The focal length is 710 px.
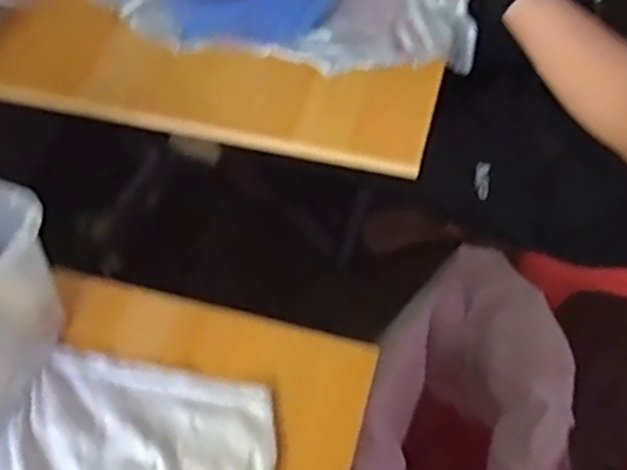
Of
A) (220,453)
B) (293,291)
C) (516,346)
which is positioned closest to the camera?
(220,453)

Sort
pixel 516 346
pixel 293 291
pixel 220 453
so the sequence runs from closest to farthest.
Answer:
1. pixel 220 453
2. pixel 516 346
3. pixel 293 291

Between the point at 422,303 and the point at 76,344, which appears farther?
the point at 422,303

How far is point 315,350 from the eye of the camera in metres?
0.557

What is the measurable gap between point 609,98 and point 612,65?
0.083ft

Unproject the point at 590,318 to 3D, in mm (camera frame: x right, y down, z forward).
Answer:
(435, 127, 1121)

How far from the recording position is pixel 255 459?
514 mm

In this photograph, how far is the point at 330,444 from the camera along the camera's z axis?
52.2 cm

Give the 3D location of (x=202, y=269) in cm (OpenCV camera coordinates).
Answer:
(-16.7, 4.9, 108.1)

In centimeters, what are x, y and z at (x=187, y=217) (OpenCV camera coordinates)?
(-18.8, -2.8, 106.3)

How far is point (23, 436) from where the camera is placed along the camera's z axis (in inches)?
21.14

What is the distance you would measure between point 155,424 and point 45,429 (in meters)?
0.081

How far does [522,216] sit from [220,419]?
13.89 inches

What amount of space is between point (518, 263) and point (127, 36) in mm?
543

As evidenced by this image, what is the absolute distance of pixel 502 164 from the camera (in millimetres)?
692

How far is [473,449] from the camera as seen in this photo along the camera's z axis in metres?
0.953

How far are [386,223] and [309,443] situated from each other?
0.591 m

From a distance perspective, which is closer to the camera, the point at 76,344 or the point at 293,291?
the point at 76,344

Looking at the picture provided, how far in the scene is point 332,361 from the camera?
55.3 centimetres

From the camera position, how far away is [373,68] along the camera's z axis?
0.631 m

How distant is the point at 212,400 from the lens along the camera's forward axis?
0.536 m

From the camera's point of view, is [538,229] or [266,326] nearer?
[266,326]

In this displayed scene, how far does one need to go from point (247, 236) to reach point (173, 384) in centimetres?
52.4
